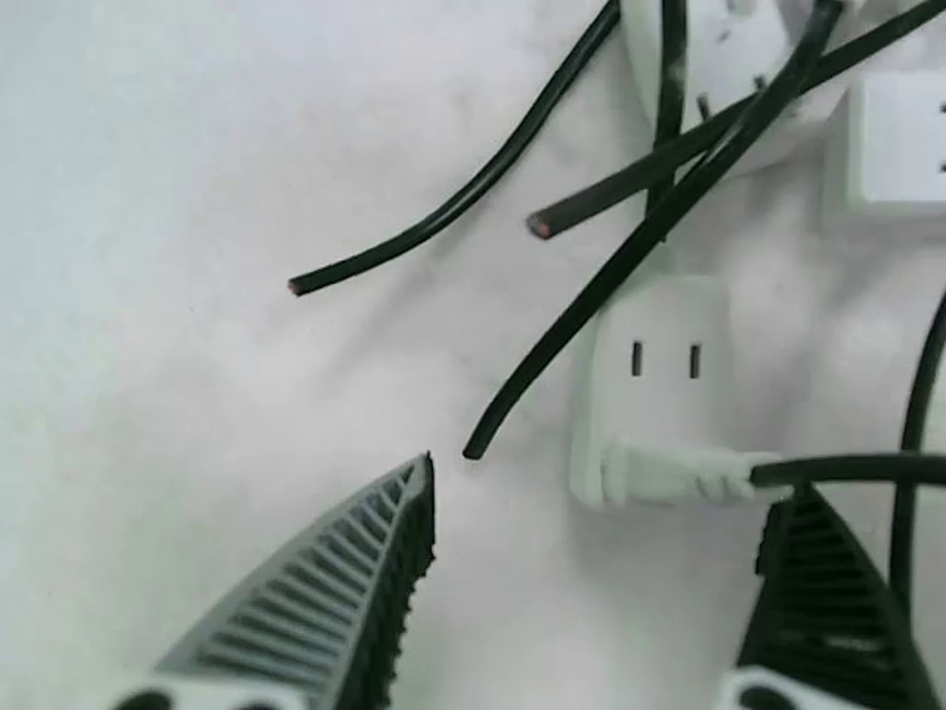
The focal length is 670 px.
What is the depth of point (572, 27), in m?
0.170
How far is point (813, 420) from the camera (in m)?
0.146
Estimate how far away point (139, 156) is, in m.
0.199
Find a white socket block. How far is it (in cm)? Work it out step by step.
Pixel: (884, 156)
Opposite edges: (883, 73), (883, 235)
Span in pixels = 235 - 73 = 162 px
Actual span ≈ 3.3 cm
Distance = focal length · actual span / span in pixels = 670 · 3.3 / 162 = 13.6 cm
